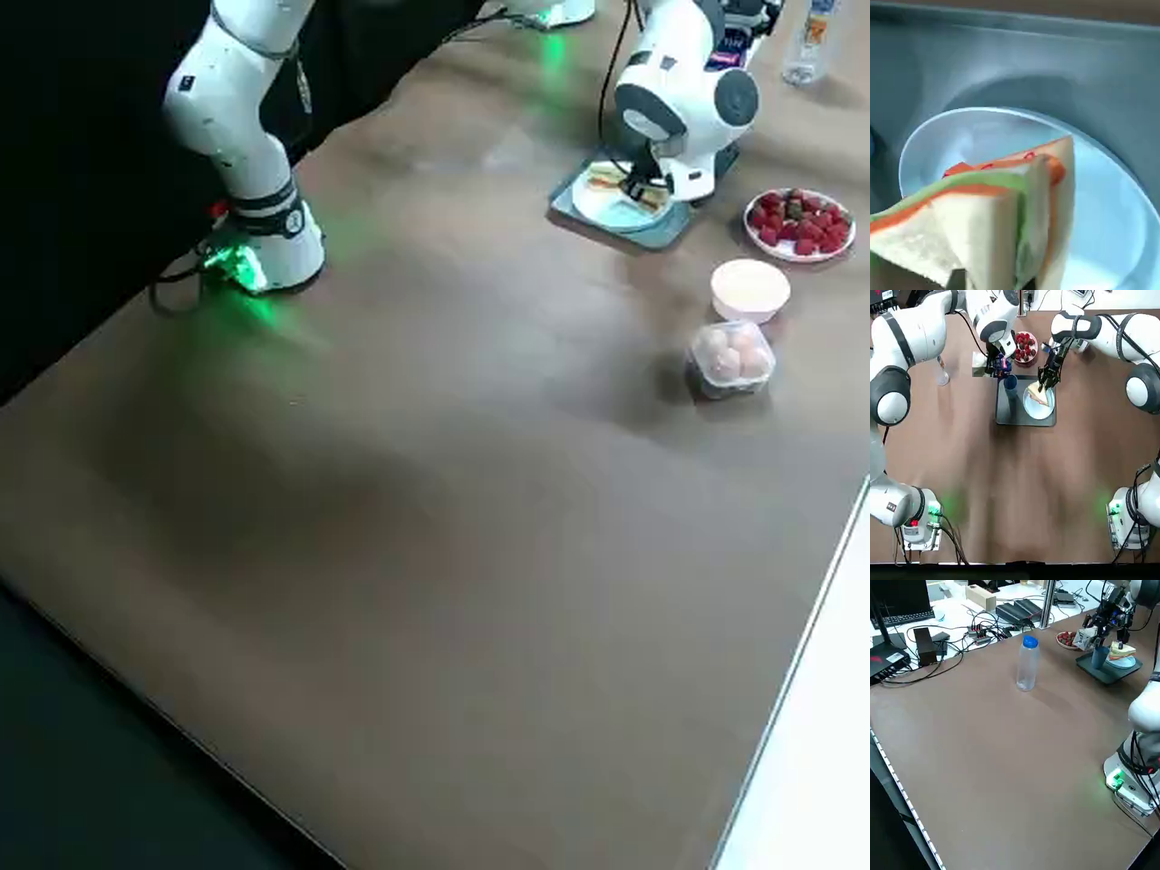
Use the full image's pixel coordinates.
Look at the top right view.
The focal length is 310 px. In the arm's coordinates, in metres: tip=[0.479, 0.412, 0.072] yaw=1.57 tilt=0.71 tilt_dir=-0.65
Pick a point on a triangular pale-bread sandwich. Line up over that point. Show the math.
Triangular pale-bread sandwich: at (994, 225)
Spot straight below the gripper: (1045, 202)
Offset right in the picture ≈ 0.012 m (as if seen from straight overhead; perspective puts the point's pixel left of the landing spot)
Offset up in the picture ≈ 0.063 m (as if seen from straight overhead; perspective puts the point's pixel below the landing spot)
Picture right, in the arm's axes = (cos(yaw), sin(yaw)) = (cos(1.57), sin(1.57)) = (0.001, 1.000)
Picture up, in the arm's axes = (-sin(yaw), cos(yaw)) = (-1.000, 0.001)
Move = offset right × picture right + offset up × picture up = 0.012 × (0.001, 1.000) + 0.063 × (-1.000, 0.001) = (-0.063, 0.012) m
New position = tip + move = (0.479, 0.412) + (-0.063, 0.012) = (0.416, 0.424) m
Distance to move = √((-0.063)² + 0.012²) = 0.064 m
Lined up already (within 0.02 m)? 0.064 ≥ 0.02, so no
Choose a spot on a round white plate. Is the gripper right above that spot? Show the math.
Round white plate: at (1105, 249)
Spot straight below the gripper: (1045, 202)
Offset right in the picture ≈ 0.044 m
Offset up in the picture ≈ -0.015 m
Picture right, in the arm's axes = (cos(yaw), sin(yaw)) = (cos(1.57), sin(1.57)) = (0.001, 1.000)
Picture up, in the arm's axes = (-sin(yaw), cos(yaw)) = (-1.000, 0.001)
Move = offset right × picture right + offset up × picture up = 0.044 × (0.001, 1.000) + (-0.015) × (-1.000, 0.001) = (0.015, 0.044) m
New position = tip + move = (0.479, 0.412) + (0.015, 0.044) = (0.494, 0.456) m
Distance to move = √(0.015² + 0.044²) = 0.046 m
Lined up (within 0.02 m)? 0.046 ≥ 0.02, so no
